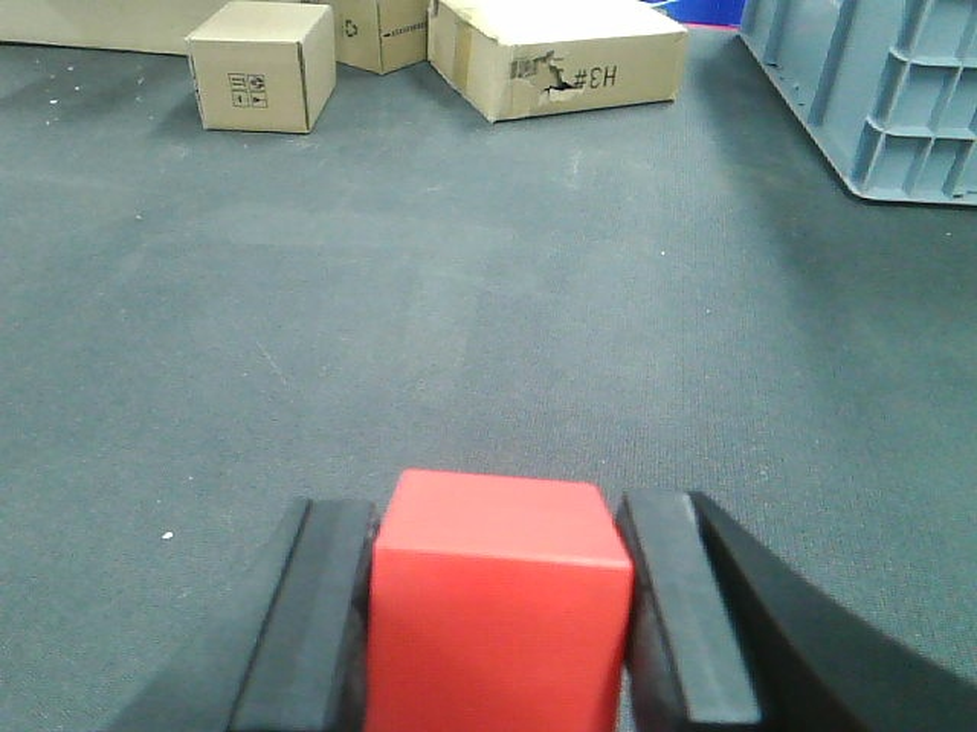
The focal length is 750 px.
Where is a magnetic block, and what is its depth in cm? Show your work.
Location: (499, 586)
Opposite edges: (372, 599), (628, 614)
Size in pixels = √((628 - 372)² + (614 - 599)²) = 256 px
Actual size ≈ 3.2 cm
Depth = focal length × actual size / size in pixels = 750 × 3.2 / 256 = 9.4 cm
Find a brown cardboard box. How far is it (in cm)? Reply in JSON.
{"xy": [263, 57], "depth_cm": 75.1}
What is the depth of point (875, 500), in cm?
41.4
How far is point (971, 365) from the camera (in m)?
0.511
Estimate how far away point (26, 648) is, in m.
0.335
